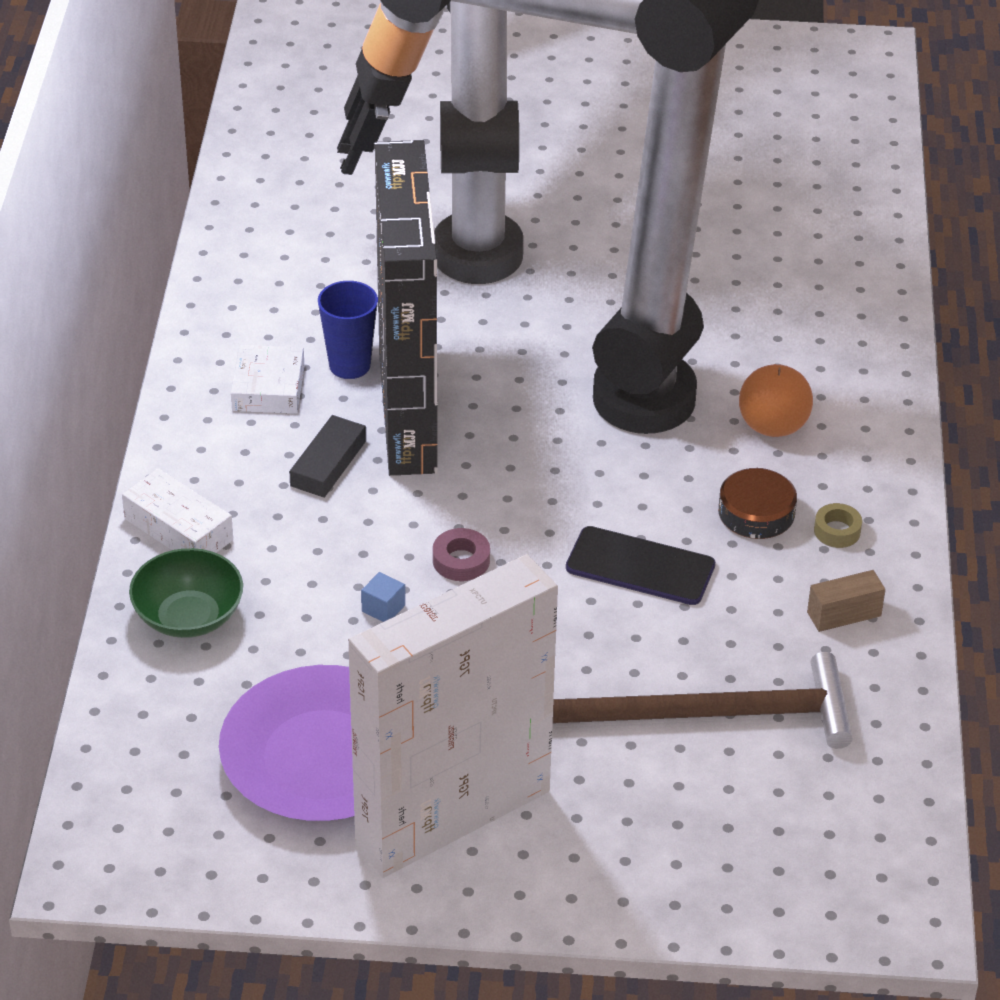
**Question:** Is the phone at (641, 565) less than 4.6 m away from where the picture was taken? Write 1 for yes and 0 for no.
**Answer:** 1

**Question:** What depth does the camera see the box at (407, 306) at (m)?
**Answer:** Approximately 2.92 m.

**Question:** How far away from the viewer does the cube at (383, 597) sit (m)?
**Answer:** Approximately 2.91 m.

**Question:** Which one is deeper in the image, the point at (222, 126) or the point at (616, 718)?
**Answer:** The point at (222, 126).

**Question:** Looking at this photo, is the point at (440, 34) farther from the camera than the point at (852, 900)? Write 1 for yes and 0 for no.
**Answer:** 1

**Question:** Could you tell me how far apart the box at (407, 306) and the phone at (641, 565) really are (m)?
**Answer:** Approximately 0.38 m.

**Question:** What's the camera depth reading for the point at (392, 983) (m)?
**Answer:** Approximately 3.59 m.

